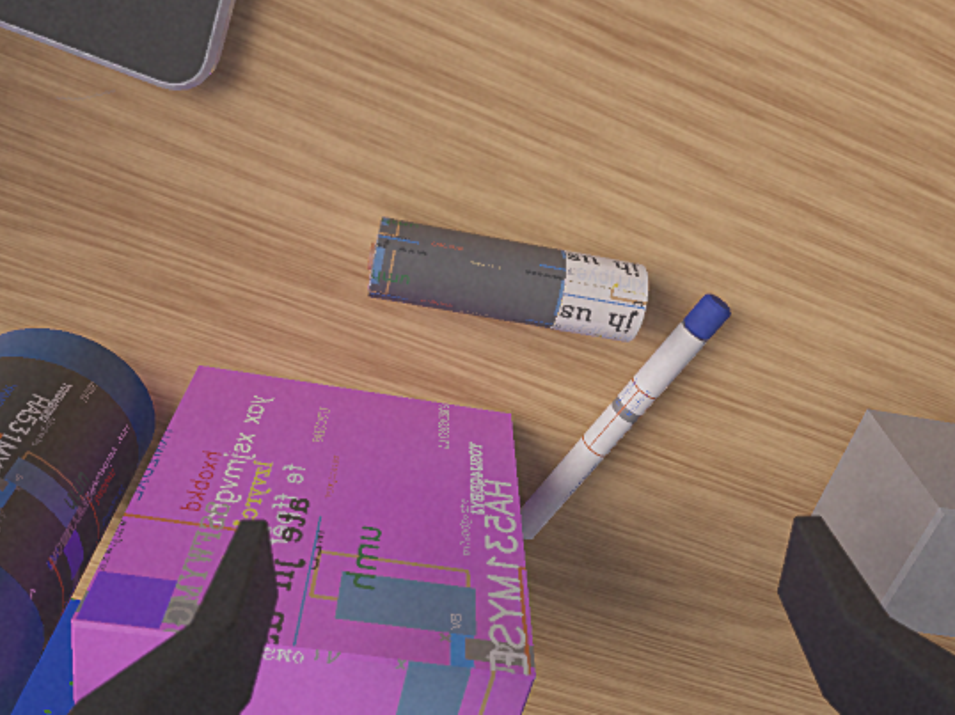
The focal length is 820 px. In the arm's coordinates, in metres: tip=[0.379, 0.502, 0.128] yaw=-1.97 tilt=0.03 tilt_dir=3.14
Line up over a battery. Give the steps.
Battery: at (506, 281)
Going straight down, the gripper lands at: (504, 313)
Offset right in the image ≈ 0.001 m
Offset up in the image ≈ 0.009 m
Image right, in the arm's axes = (cos(yaw), sin(yaw)) = (cos(-1.97), sin(-1.97)) = (-0.389, -0.921)
Image up, in the arm's axes = (-sin(yaw), cos(yaw)) = (0.921, -0.389)
Move = offset right × image right + offset up × image up = 0.001 × (-0.389, -0.921) + 0.009 × (0.921, -0.389) = (0.008, -0.004) m
Goal = tip + move = (0.379, 0.502) + (0.008, -0.004) = (0.387, 0.498) m
Length of the move = √(0.008² + (-0.004)²) = 0.009 m
Lined up already (within 0.02 m)? 0.009 < 0.02, so yes
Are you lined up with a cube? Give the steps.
Cube: at (939, 524)
Going straight down, the gripper lands at: (504, 313)
Offset right in the image ≈ 0.112 m
Offset up in the image ≈ -0.050 m
Image right, in the arm's axes = (cos(yaw), sin(yaw)) = (cos(-1.97), sin(-1.97)) = (-0.389, -0.921)
Image up, in the arm's axes = (-sin(yaw), cos(yaw)) = (0.921, -0.389)
Move = offset right × image right + offset up × image up = 0.112 × (-0.389, -0.921) + (-0.050) × (0.921, -0.389) = (-0.090, -0.084) m
Goal = tip + move = (0.379, 0.502) + (-0.090, -0.084) = (0.289, 0.418) m
Length of the move = √((-0.090)² + (-0.084)²) = 0.123 m
Lined up (within 0.02 m)? 0.123 ≥ 0.02, so no
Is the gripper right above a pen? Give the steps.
Pen: at (623, 412)
Going straight down, the gripper lands at: (504, 313)
Offset right in the image ≈ 0.035 m
Offset up in the image ≈ -0.040 m
Image right, in the arm's axes = (cos(yaw), sin(yaw)) = (cos(-1.97), sin(-1.97)) = (-0.389, -0.921)
Image up, in the arm's axes = (-sin(yaw), cos(yaw)) = (0.921, -0.389)
Move = offset right × image right + offset up × image up = 0.035 × (-0.389, -0.921) + (-0.040) × (0.921, -0.389) = (-0.050, -0.017) m
Goal = tip + move = (0.379, 0.502) + (-0.050, -0.017) = (0.329, 0.485) m
Length of the move = √((-0.050)² + (-0.017)²) = 0.053 m
Lined up (within 0.02 m)? 0.053 ≥ 0.02, so no
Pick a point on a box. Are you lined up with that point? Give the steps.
Box: at (348, 545)
Going straight down, the gripper lands at: (504, 313)
Offset right in the image ≈ -0.037 m
Offset up in the image ≈ -0.037 m
Image right, in the arm's axes = (cos(yaw), sin(yaw)) = (cos(-1.97), sin(-1.97)) = (-0.389, -0.921)
Image up, in the arm's axes = (-sin(yaw), cos(yaw)) = (0.921, -0.389)
Move = offset right × image right + offset up × image up = -0.037 × (-0.389, -0.921) + (-0.037) × (0.921, -0.389) = (-0.020, 0.048) m
Goal = tip + move = (0.379, 0.502) + (-0.020, 0.048) = (0.359, 0.550) m
Length of the move = √((-0.020)² + 0.048²) = 0.052 m
Lined up (within 0.02 m)? 0.052 ≥ 0.02, so no
